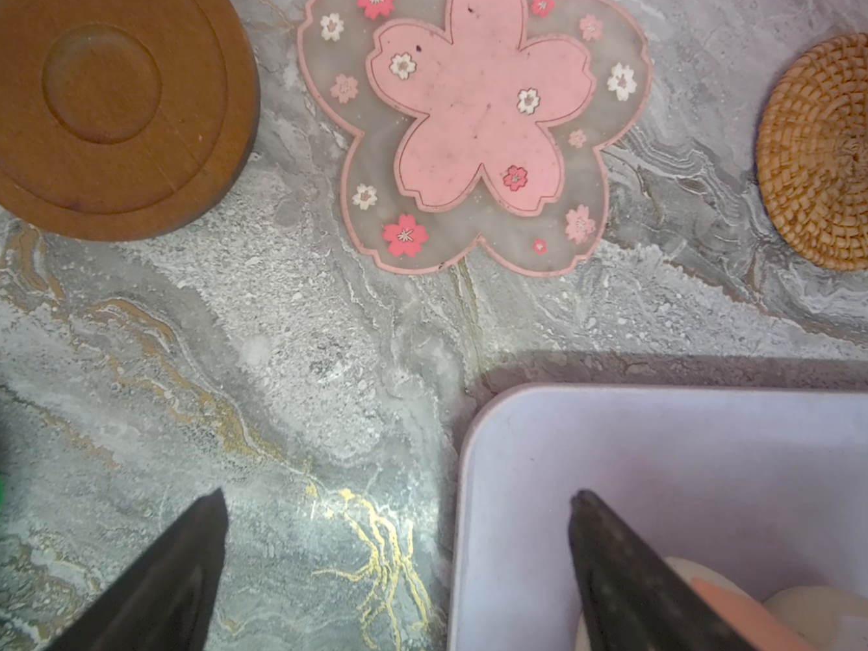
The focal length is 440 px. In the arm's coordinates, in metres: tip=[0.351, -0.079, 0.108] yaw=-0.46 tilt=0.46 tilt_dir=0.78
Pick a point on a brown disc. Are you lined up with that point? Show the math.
Brown disc: at (91, 76)
Spot straight below the gripper: (362, 384)
Error right in the image ≈ -0.100 m
Error up in the image ≈ 0.114 m
Image right, in the arm's axes = (cos(yaw), sin(yaw)) = (cos(-0.46), sin(-0.46)) = (0.896, -0.444)
Image up, in the arm's axes = (-sin(yaw), cos(yaw)) = (0.444, 0.896)
Move = error right · image right + error up · image up = -0.100 · (0.896, -0.444) + 0.114 · (0.444, 0.896) = (-0.039, 0.147) m
Target = tip + move = (0.351, -0.079) + (-0.039, 0.147) = (0.312, 0.068) m
Distance to move = √((-0.039)² + 0.147²) = 0.152 m
Lined up (within 0.02 m)? 0.152 ≥ 0.02, so no
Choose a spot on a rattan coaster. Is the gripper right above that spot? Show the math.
Rattan coaster: at (846, 153)
Spot straight below the gripper: (362, 384)
Error right in the image ≈ 0.236 m
Error up in the image ≈ 0.098 m
Image right, in the arm's axes = (cos(yaw), sin(yaw)) = (cos(-0.46), sin(-0.46)) = (0.896, -0.444)
Image up, in the arm's axes = (-sin(yaw), cos(yaw)) = (0.444, 0.896)
Move = error right · image right + error up · image up = 0.236 · (0.896, -0.444) + 0.098 · (0.444, 0.896) = (0.255, -0.017) m
Target = tip + move = (0.351, -0.079) + (0.255, -0.017) = (0.606, -0.096) m
Distance to move = √(0.255² + (-0.017)²) = 0.256 m
Lined up (within 0.02 m)? 0.256 ≥ 0.02, so no
